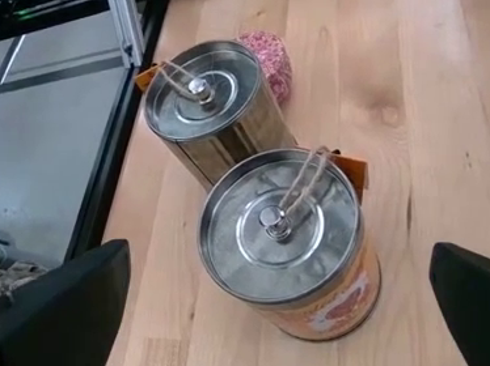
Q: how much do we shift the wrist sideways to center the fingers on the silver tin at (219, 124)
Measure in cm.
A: left by 2.6 cm
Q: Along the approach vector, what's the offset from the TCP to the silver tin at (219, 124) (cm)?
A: 13.7 cm
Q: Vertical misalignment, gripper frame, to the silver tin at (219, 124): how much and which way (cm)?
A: up by 0.7 cm
